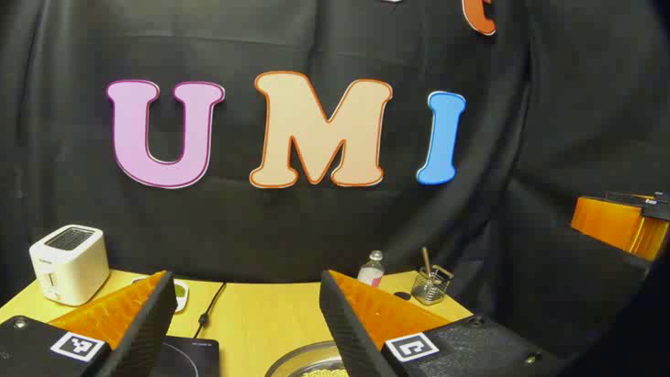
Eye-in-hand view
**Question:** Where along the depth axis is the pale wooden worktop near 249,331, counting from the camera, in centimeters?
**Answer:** approx. 56.0 cm

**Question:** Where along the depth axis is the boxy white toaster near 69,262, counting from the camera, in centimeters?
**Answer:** approx. 40.2 cm

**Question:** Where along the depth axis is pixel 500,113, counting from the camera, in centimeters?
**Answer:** approx. 81.7 cm

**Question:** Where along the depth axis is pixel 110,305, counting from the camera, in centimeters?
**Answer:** approx. 8.6 cm

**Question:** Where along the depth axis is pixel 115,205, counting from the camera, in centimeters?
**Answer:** approx. 59.0 cm

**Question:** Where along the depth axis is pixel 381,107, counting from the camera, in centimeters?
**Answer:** approx. 72.3 cm

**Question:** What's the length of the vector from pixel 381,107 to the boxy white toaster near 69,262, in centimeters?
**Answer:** approx. 83.7 cm

